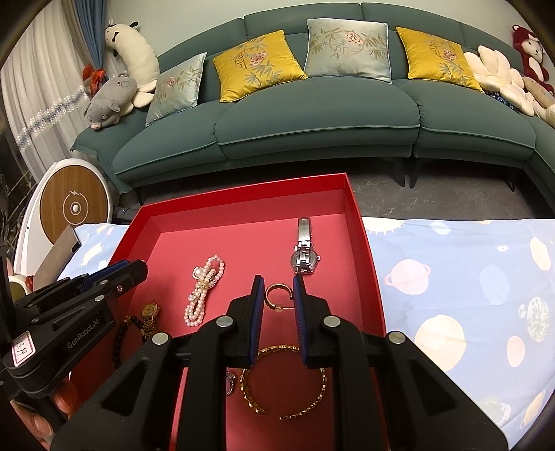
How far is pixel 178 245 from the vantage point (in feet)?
0.773

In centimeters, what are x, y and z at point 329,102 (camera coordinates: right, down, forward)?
(16.4, -38.9, 58.2)

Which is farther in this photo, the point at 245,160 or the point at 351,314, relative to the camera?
the point at 245,160

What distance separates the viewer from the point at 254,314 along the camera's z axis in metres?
0.084

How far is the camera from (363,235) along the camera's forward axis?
0.436ft

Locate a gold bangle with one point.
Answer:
[284,381]

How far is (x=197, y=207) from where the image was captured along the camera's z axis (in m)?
0.225

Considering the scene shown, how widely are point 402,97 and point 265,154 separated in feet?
1.753

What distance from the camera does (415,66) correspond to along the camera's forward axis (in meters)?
0.625

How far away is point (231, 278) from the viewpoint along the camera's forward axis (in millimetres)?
190

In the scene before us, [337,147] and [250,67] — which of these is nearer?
[337,147]

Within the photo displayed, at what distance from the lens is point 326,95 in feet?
1.995

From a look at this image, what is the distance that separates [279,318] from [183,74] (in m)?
1.295

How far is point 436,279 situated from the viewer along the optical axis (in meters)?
0.139

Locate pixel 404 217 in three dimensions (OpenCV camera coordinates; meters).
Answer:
(0.459, -0.030, 0.673)

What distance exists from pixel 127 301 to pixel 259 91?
0.952m

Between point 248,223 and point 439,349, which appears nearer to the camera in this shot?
point 439,349

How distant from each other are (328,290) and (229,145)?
66.9 cm
